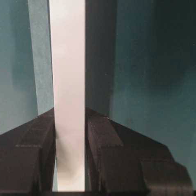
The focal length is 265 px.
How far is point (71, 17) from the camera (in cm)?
10.9
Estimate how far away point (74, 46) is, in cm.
11.3
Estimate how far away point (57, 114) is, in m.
0.124
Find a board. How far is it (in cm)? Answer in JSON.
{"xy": [67, 61], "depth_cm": 11.5}
